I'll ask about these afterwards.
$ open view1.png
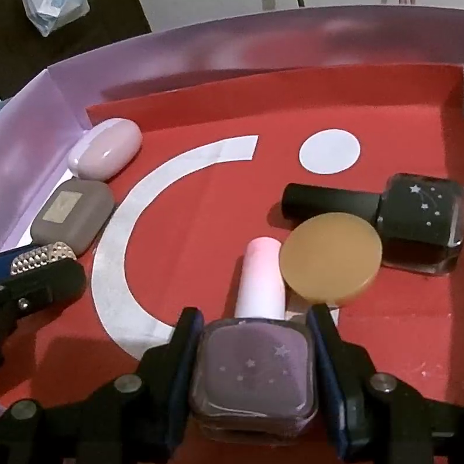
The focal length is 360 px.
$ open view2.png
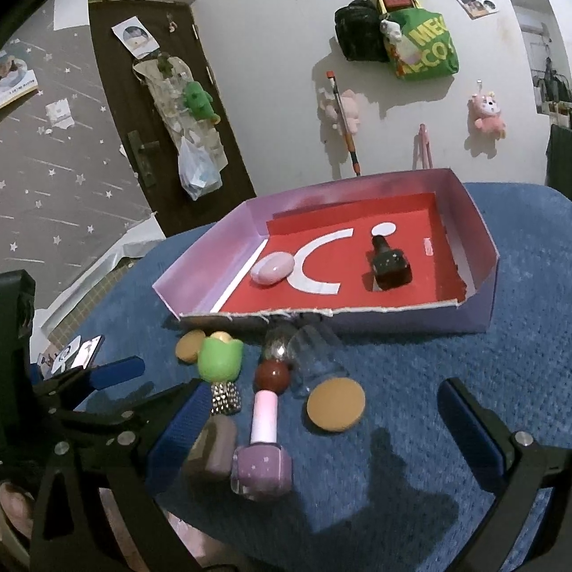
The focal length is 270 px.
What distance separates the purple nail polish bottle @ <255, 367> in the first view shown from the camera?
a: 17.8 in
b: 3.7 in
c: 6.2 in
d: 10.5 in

b

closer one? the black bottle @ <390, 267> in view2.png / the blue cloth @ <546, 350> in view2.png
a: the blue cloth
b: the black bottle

a

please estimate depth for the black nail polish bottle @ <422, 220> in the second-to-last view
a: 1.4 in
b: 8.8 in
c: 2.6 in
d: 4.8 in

d

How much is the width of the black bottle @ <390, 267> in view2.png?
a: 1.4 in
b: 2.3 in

a

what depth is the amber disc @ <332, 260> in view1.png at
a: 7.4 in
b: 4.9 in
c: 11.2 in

b

